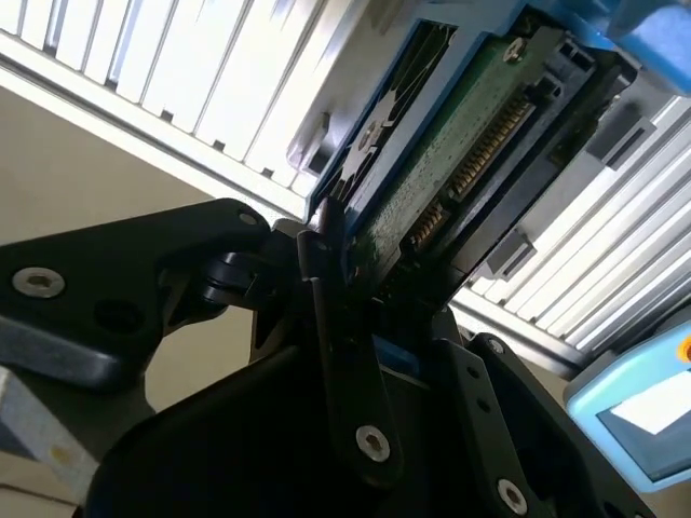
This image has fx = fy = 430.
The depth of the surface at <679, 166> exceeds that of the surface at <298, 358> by 9 inches.
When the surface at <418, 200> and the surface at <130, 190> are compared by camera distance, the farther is the surface at <130, 190>.
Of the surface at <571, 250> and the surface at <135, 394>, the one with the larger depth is the surface at <571, 250>.
